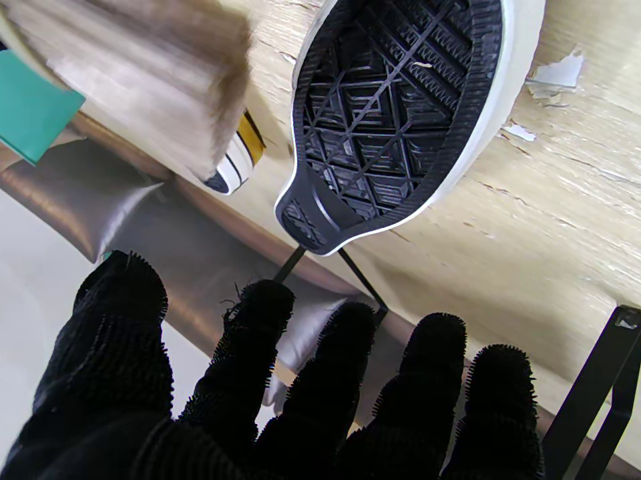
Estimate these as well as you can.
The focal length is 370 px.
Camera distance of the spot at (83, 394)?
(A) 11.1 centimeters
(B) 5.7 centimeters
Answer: B
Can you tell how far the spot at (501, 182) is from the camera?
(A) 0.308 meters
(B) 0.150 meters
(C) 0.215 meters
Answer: C
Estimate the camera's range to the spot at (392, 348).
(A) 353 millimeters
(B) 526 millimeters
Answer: B
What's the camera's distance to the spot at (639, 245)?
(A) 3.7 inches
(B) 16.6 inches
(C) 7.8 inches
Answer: C
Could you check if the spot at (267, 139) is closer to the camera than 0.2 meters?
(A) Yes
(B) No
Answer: B
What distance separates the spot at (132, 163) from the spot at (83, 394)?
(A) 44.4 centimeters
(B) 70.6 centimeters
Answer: B
